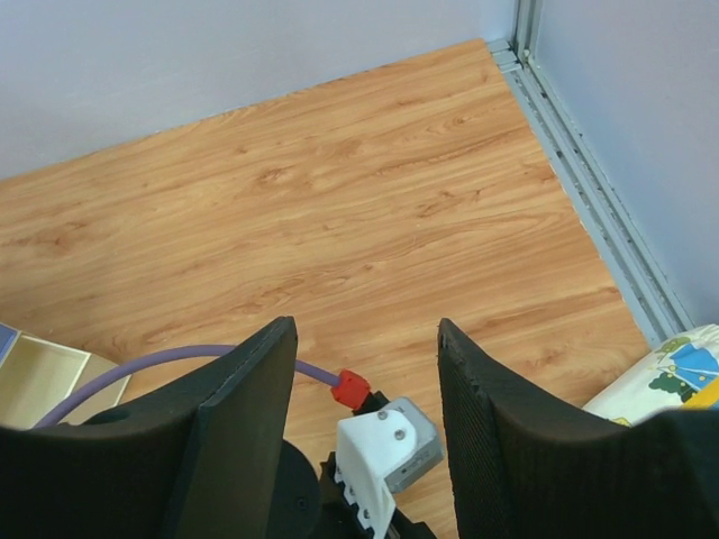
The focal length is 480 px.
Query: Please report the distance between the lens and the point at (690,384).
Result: From the lens, the point at (690,384) is about 401 millimetres away.
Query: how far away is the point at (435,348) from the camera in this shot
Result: The z-distance from the camera to the point at (435,348) is 530 millimetres.
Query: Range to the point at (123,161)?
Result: The point at (123,161) is at a depth of 747 millimetres.
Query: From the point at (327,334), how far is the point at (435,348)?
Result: A string stretched from the point at (327,334) to the point at (435,348) would measure 125 millimetres.
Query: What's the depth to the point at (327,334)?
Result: Relative to the camera, the point at (327,334) sits at a depth of 561 millimetres.
